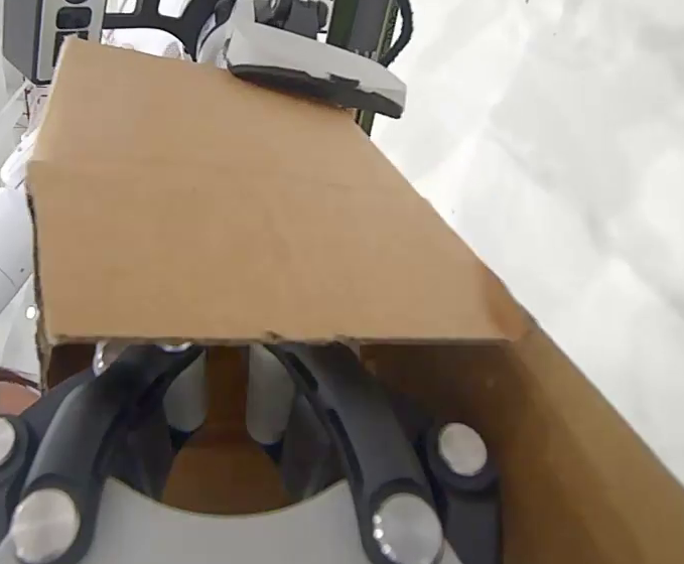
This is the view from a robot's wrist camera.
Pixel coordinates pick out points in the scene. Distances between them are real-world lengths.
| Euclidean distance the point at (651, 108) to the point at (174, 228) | 27.0 cm. |
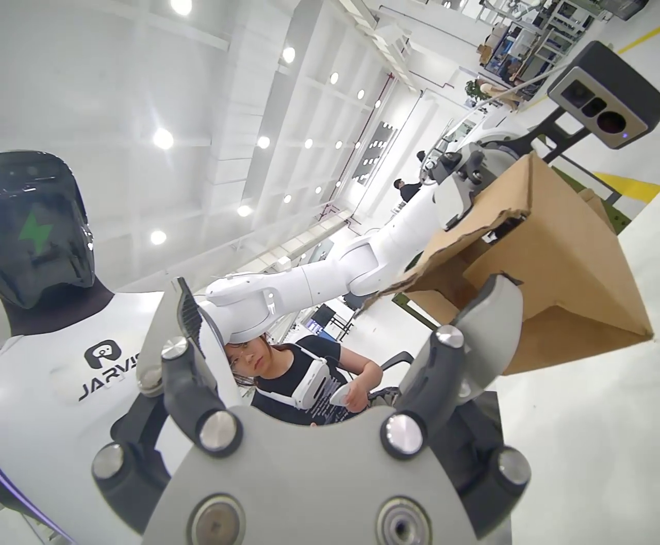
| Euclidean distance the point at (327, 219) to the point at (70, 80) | 568.6 cm. |
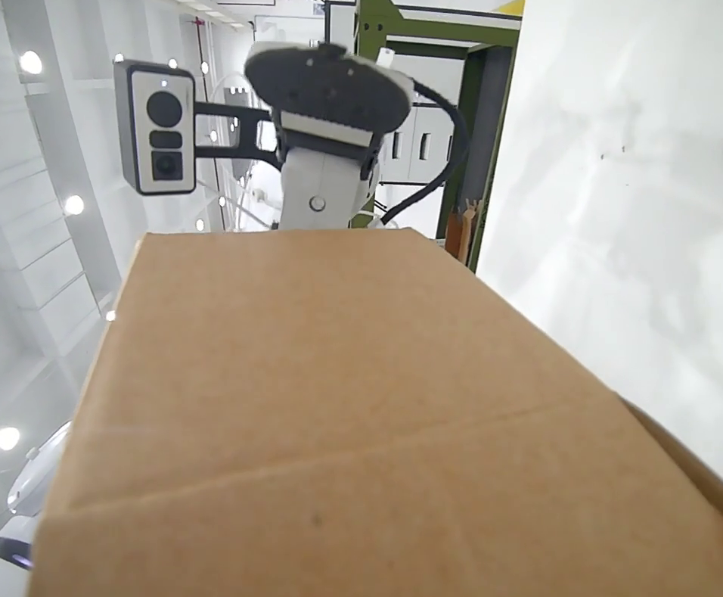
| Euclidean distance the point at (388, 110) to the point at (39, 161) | 525.4 cm. |
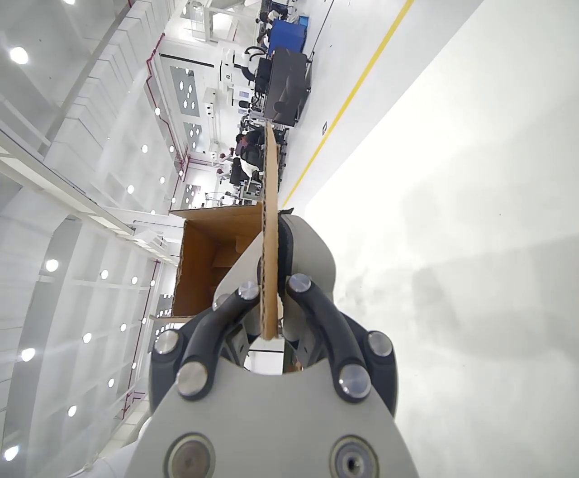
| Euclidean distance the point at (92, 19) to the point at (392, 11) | 531.0 cm. |
